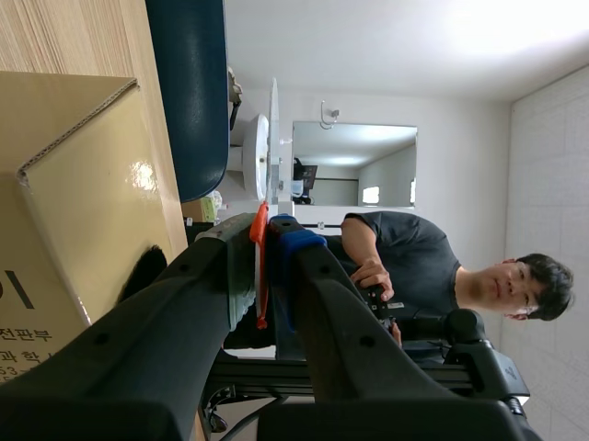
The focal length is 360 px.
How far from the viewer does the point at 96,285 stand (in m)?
0.147

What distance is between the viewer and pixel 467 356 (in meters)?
0.895

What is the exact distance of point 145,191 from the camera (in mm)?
195

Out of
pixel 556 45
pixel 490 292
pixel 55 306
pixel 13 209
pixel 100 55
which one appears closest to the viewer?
pixel 13 209

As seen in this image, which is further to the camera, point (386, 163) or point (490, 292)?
point (386, 163)

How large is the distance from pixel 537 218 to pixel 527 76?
0.922 metres

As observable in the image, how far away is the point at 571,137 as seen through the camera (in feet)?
6.954

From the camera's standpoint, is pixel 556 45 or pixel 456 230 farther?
pixel 456 230

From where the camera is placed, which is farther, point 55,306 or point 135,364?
point 55,306

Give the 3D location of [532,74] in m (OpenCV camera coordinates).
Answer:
(1.445, -0.896, 2.206)

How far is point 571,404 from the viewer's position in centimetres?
209.4

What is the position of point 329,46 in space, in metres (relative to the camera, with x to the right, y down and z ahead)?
(0.169, -0.973, 2.017)

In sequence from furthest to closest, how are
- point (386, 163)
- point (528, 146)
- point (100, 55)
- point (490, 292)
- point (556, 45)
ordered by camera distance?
point (386, 163) > point (528, 146) > point (556, 45) > point (490, 292) > point (100, 55)

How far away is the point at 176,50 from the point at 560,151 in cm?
247.6

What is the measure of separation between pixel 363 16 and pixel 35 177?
1.897 meters

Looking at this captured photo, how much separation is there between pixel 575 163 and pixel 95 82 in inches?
102.22

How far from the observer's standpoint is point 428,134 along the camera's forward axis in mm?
2692

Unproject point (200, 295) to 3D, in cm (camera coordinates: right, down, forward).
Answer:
(-2.4, 1.8, 8.5)

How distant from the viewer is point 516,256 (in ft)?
8.463

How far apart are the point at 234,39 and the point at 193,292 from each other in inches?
85.98

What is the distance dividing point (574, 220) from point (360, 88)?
1.595 m

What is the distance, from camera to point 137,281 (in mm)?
185

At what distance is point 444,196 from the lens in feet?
8.858
